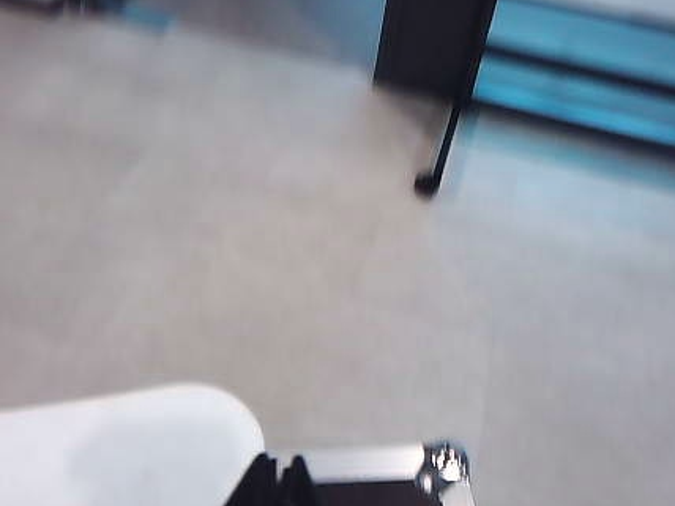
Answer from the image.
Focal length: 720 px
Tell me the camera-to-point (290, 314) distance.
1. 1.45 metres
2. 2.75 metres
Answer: 1
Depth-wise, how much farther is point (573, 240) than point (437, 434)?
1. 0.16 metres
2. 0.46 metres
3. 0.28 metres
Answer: 2
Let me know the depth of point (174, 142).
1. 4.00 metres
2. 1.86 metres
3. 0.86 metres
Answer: 2
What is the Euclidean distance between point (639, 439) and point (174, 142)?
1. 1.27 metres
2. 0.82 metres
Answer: 1
